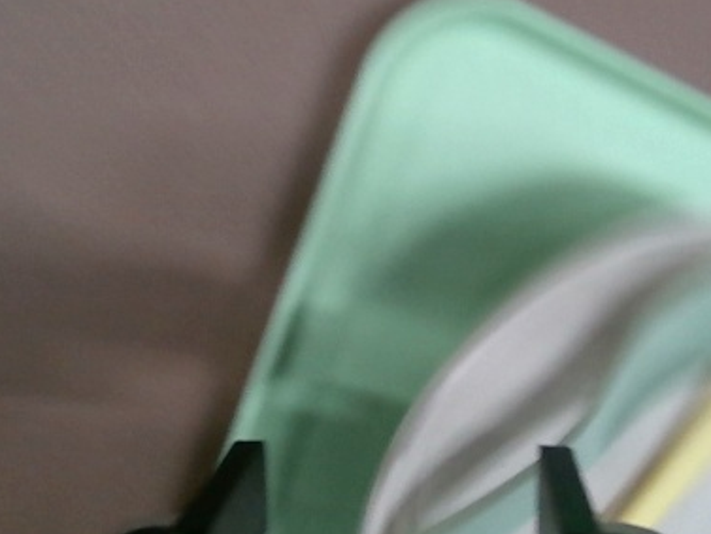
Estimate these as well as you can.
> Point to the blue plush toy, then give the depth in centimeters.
The camera can't see the blue plush toy from here.
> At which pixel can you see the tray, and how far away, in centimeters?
<461, 150>, 20.4 cm
